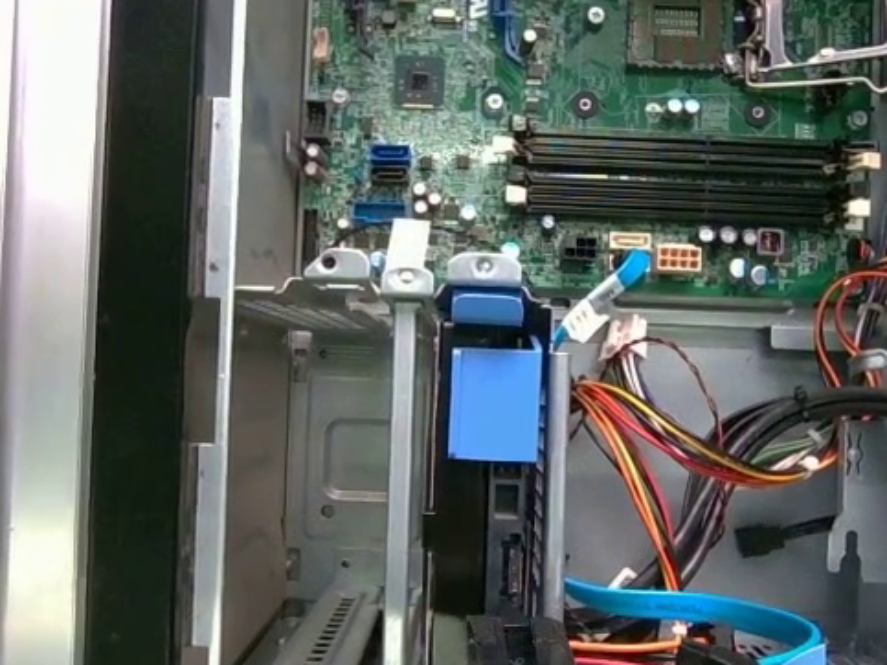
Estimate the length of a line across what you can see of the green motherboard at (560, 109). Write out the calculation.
Real size ≈ 24.1 cm
Opposite edges: (307, 109), (869, 109)
Apparent size = 869 - 307 = 562 px
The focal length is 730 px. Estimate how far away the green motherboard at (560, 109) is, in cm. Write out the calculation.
Depth = focal length · real size / apparent size = 730 · 24.1 / 562 = 31.3 cm
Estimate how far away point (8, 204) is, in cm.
32.5
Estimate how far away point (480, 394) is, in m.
0.169
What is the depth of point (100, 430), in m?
0.152
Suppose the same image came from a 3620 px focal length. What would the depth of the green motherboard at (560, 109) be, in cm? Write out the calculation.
Depth = focal length · real size / apparent size = 3620 · 24.1 / 562 = 155.2 cm
